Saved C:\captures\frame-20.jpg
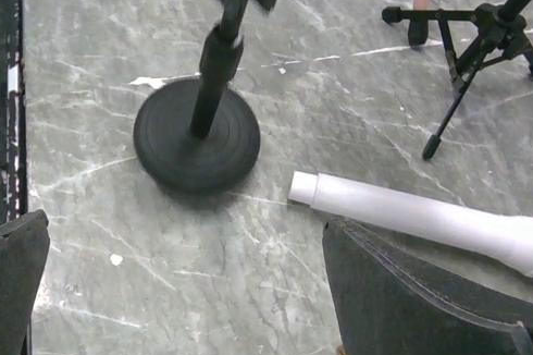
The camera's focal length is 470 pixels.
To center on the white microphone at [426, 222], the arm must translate right.
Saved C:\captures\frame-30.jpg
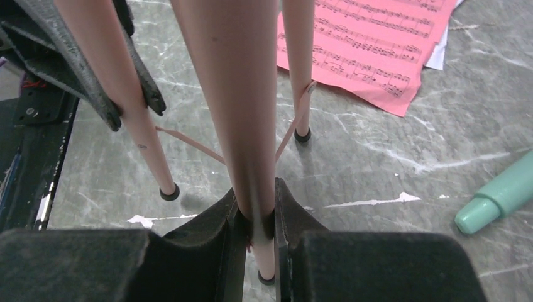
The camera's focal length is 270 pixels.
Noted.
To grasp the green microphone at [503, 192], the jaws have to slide right.
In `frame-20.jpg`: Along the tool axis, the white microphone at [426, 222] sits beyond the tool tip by 13 cm.
